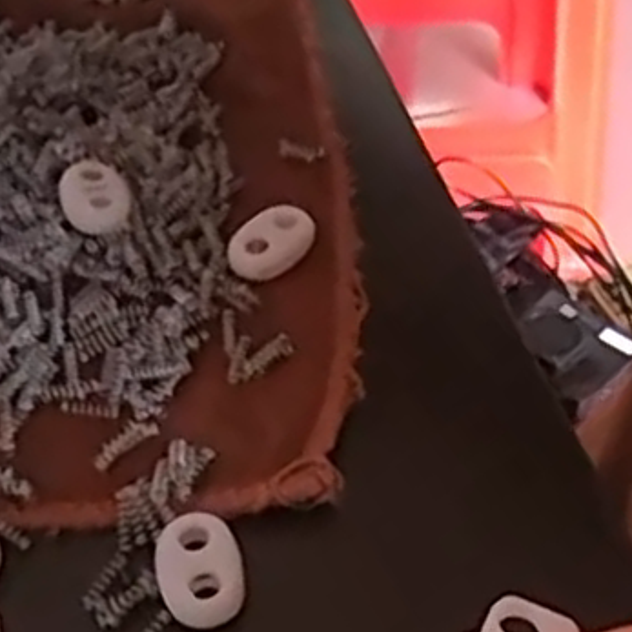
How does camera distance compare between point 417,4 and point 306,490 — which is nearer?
point 306,490

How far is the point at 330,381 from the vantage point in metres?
0.244

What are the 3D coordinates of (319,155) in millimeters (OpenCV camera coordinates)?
(1, -40, 293)

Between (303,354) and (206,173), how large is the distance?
5.9 cm

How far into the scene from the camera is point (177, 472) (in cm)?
22.8

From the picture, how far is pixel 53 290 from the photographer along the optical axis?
10.26 inches

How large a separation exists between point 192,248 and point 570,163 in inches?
37.45

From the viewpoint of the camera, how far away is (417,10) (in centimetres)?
142.0

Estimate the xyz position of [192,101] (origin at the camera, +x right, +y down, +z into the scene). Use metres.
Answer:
(-0.032, -0.057, 0.306)

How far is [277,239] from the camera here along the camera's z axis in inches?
10.53

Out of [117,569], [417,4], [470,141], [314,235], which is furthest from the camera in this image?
[417,4]

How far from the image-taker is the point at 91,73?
311mm

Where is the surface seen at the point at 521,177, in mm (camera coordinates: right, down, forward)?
(215, -145, 1207)

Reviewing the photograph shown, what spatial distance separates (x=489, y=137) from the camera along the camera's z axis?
1.193 m

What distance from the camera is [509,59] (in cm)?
152.1

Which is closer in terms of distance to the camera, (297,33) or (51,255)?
(51,255)

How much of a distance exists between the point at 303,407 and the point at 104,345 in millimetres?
46

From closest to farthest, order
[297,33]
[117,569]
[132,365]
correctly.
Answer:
[117,569] → [132,365] → [297,33]

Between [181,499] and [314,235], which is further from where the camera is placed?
[314,235]

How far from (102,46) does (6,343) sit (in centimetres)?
10.3

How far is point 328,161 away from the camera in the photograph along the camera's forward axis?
0.958ft

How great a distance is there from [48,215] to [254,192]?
0.049 metres

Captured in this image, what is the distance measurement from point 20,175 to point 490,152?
3.131ft
